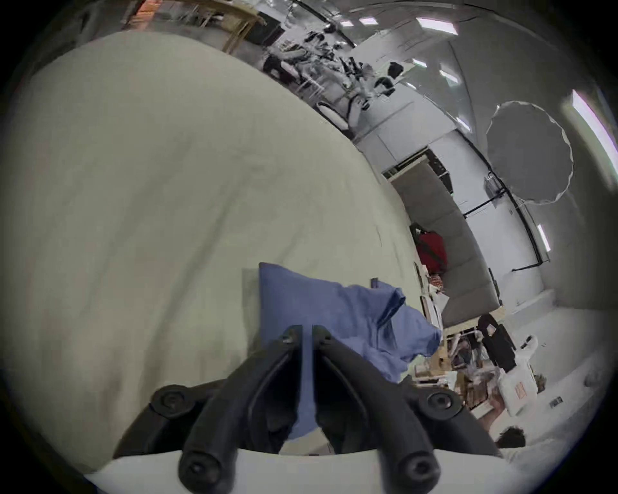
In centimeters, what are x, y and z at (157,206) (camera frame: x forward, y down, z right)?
(12.7, -3.7, -13.7)

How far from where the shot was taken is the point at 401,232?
0.754 meters

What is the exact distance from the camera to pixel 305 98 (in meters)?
2.461

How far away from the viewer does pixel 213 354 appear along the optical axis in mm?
114

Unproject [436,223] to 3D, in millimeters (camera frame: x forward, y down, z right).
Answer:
(953, -150, 789)

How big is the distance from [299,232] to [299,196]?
0.076m

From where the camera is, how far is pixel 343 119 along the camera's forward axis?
2094mm

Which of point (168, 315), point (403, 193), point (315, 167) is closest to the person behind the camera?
point (168, 315)

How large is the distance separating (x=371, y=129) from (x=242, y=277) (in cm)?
367.9

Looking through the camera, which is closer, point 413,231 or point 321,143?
point 321,143

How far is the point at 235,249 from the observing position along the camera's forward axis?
17.1cm

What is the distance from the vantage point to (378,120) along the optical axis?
8.943ft

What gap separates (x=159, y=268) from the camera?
11.2 centimetres

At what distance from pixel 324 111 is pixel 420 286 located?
2.302m

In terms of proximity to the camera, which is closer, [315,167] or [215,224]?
[215,224]

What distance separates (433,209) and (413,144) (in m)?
2.021

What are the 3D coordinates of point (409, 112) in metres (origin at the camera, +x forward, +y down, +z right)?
(2.274, -2.329, 1.720)

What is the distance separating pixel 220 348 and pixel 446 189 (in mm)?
1355

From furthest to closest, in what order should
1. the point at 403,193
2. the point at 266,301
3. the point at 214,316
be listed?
the point at 403,193, the point at 266,301, the point at 214,316

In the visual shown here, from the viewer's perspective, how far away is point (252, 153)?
0.840 ft

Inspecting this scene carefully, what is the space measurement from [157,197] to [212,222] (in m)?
0.063

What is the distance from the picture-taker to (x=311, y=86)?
7.533 feet
